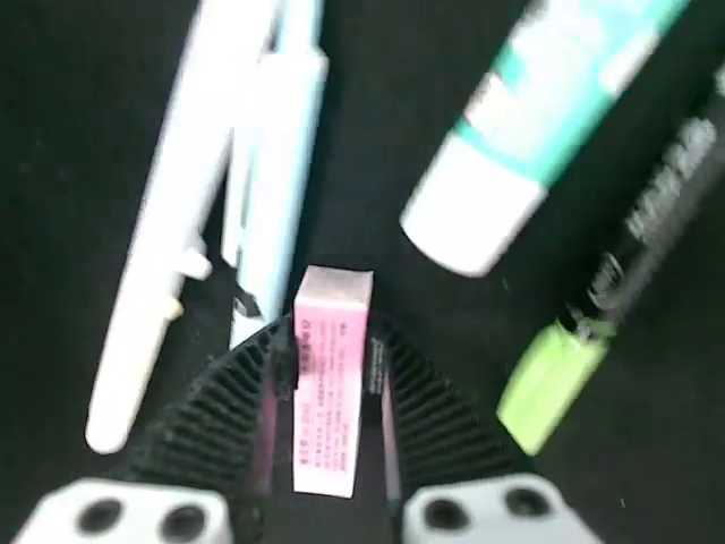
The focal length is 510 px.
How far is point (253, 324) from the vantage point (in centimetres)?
13.4

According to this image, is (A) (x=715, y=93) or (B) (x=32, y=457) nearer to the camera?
(A) (x=715, y=93)

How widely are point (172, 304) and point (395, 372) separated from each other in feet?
0.200

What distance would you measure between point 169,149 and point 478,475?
3.52 inches

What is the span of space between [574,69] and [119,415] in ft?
0.476

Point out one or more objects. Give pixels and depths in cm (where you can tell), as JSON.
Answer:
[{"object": "glue stick", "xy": [532, 112]}, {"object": "green-capped marker", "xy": [568, 374], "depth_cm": 12.8}, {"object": "pink eraser", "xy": [330, 431], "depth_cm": 13.6}]

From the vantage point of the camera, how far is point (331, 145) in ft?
0.381

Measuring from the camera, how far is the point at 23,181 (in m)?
0.126

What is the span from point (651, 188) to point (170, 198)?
10.6 cm

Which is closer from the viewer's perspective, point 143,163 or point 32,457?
point 143,163

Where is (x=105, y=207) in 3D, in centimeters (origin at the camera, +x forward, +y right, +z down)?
(12.8, -6.2, -1.4)

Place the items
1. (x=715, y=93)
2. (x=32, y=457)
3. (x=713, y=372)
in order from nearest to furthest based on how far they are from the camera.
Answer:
(x=715, y=93)
(x=713, y=372)
(x=32, y=457)

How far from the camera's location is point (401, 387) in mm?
105

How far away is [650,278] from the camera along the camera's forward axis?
4.98 inches

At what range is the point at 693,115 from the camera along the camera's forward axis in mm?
106

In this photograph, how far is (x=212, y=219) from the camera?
0.127 meters

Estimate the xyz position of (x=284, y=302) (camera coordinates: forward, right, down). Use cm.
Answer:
(13.7, -1.9, 1.0)

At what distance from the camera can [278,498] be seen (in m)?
0.178
